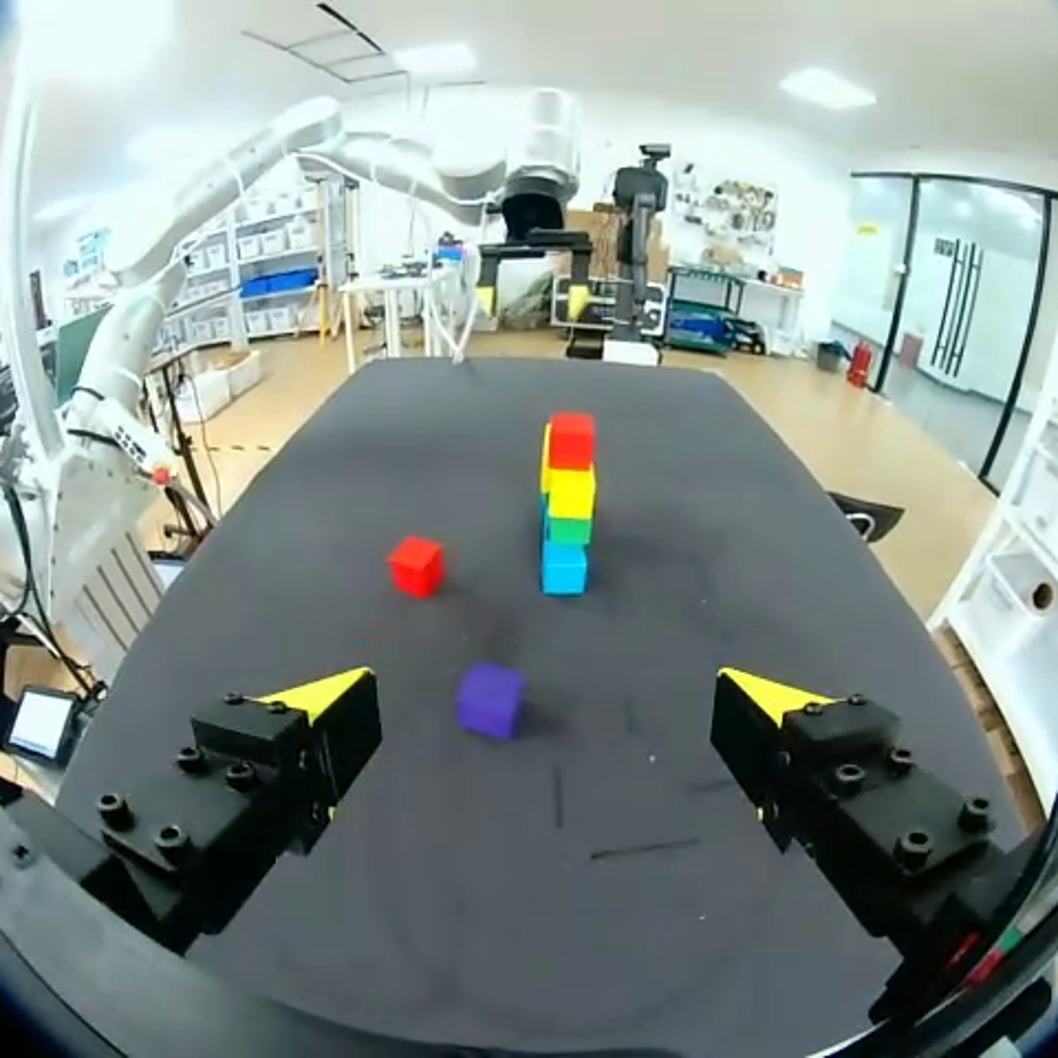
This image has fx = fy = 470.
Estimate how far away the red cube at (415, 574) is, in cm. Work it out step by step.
Actual size: about 4.3 cm
Endpoints: (415, 538), (415, 596)
Apparent size = 596 - 538 = 58 px
Distance = focal length * actual size / apparent size = 470 * 4.3 / 58 = 34.8 cm
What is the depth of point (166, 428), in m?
1.267
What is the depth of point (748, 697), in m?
0.091
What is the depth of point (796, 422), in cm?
283.6
